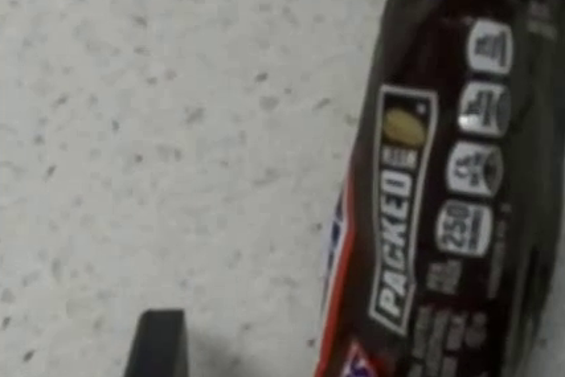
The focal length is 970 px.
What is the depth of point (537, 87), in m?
0.14
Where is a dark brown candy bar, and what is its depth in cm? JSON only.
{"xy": [442, 249], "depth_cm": 13.8}
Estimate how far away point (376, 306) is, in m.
0.15
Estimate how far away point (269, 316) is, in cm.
17.2
